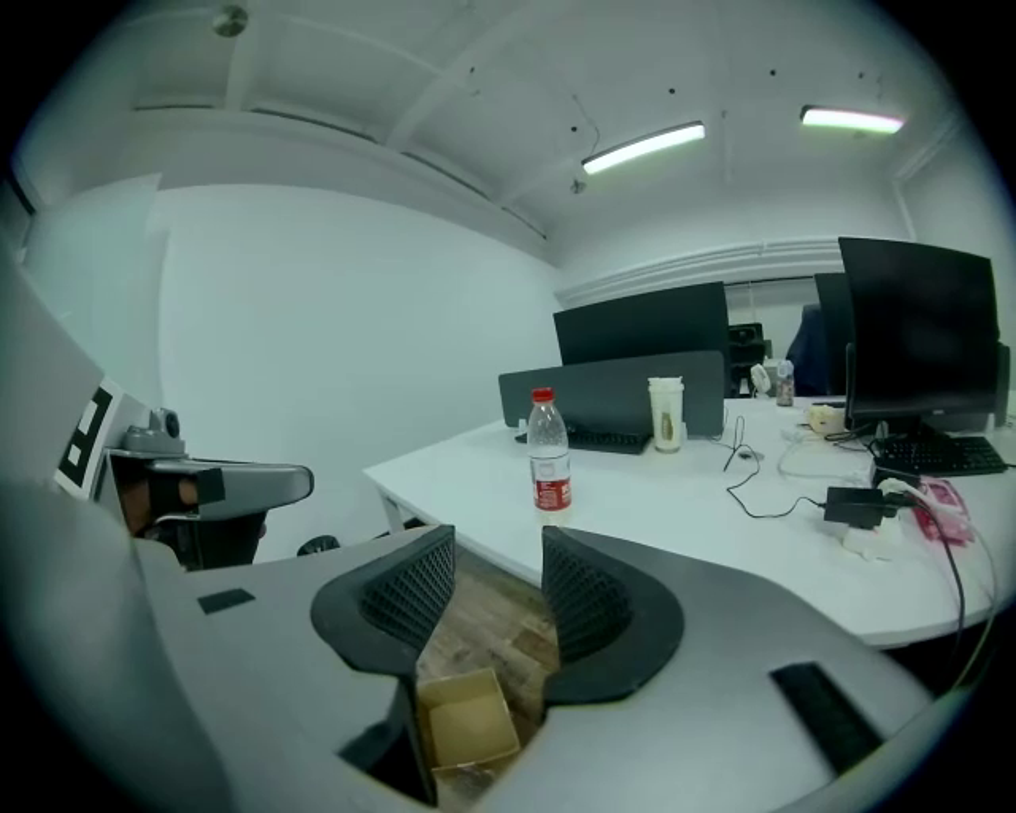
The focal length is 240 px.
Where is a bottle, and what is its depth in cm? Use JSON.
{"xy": [548, 435], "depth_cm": 35.5}
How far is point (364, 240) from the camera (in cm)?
131.2
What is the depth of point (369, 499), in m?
1.37
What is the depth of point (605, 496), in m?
0.45
